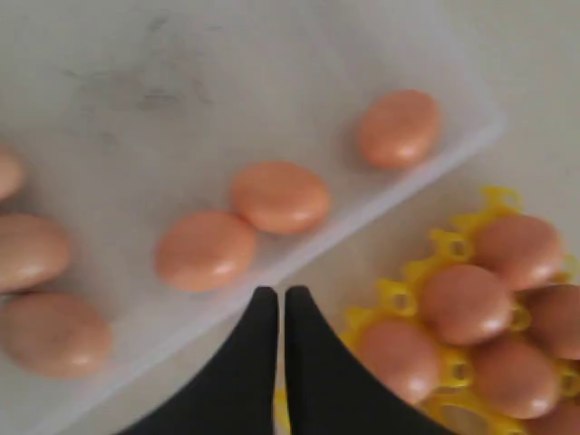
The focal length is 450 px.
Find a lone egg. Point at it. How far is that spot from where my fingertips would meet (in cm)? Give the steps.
Where the fingertips would meet: pixel (286, 317), depth: about 12.0 cm
Lone egg: pixel (399, 127), depth: about 26.6 cm
Forward = object depth - fingertip depth = 26.6 - 12.0 = 14.6 cm
Right of the fingertips: about 6.6 cm
Down from the fingertips: about -7.4 cm
Straight-line distance = sqrt(forward^2 + right^2 + down^2) = sqrt(14.6^2 + 6.6^2 + (-7.4)^2) = 17.6 cm
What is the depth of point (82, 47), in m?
0.271
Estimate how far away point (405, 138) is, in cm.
26.5
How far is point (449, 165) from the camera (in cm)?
31.7
